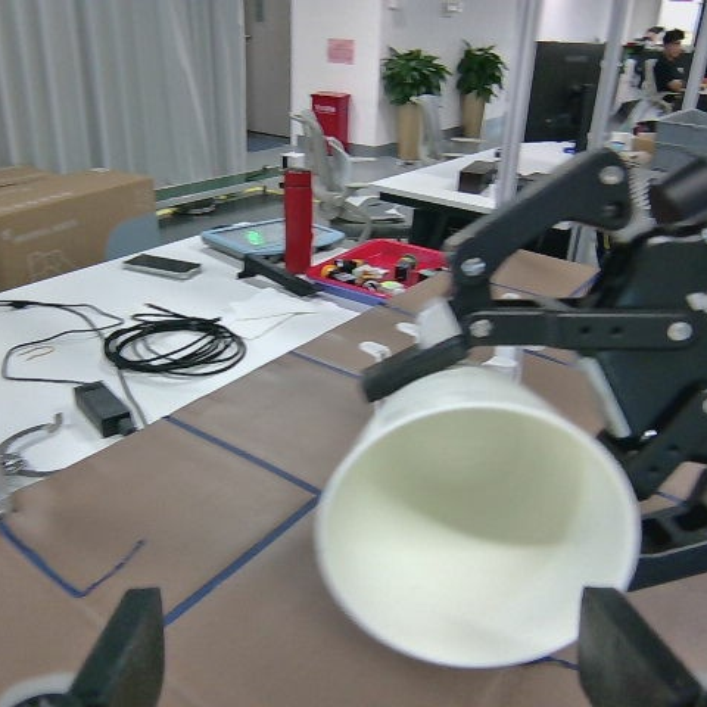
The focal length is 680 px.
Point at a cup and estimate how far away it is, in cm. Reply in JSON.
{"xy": [473, 511], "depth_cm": 23.6}
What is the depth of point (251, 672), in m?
0.518
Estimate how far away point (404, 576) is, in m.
0.218
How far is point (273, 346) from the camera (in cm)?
117.6
